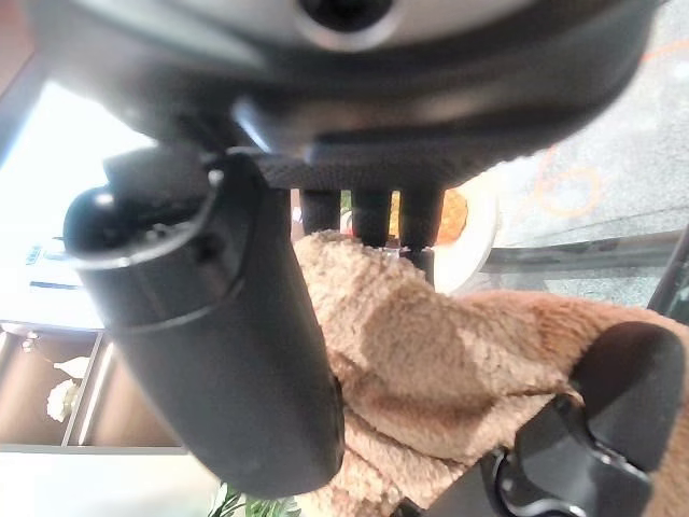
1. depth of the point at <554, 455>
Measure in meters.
About 0.077m
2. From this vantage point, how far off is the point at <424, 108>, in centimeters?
About 4.9cm
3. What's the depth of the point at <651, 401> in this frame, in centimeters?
About 7.6cm
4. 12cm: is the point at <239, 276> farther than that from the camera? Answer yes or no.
No
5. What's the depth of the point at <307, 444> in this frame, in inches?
About 2.9in
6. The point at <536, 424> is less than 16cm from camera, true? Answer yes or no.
Yes
